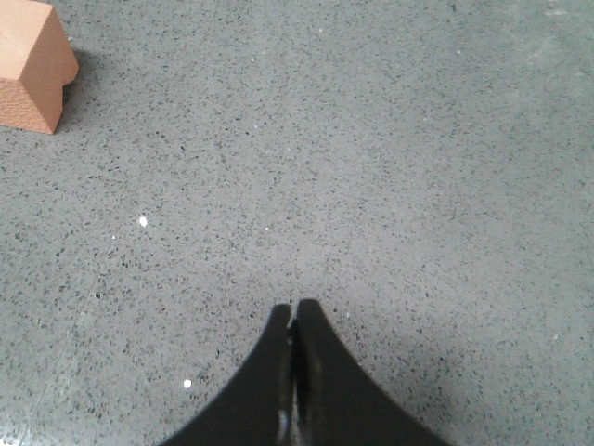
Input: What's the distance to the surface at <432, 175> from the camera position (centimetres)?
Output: 36.4 cm
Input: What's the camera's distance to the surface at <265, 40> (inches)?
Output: 15.6 in
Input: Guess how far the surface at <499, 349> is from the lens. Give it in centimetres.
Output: 31.2 cm
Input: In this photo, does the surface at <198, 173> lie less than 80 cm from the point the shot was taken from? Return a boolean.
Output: true
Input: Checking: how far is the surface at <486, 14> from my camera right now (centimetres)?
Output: 45.2 cm
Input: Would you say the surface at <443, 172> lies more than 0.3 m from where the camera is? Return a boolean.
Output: true
